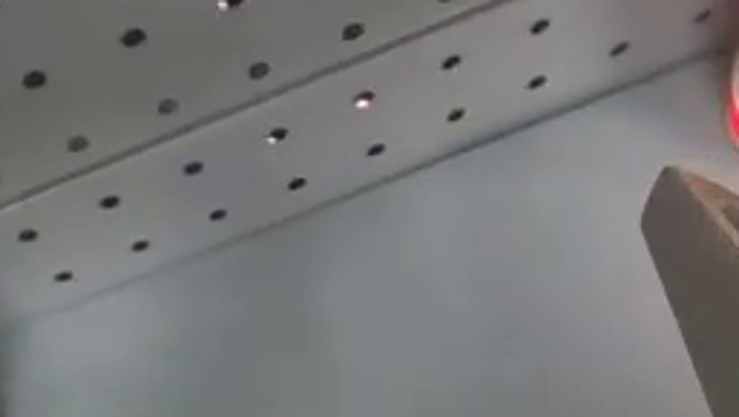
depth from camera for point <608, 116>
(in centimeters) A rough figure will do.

30

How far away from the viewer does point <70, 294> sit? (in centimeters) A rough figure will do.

28

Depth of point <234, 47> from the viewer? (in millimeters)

226

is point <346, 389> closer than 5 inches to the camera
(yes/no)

no

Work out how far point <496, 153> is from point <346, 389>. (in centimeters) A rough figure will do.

9

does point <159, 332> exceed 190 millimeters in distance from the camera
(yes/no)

yes

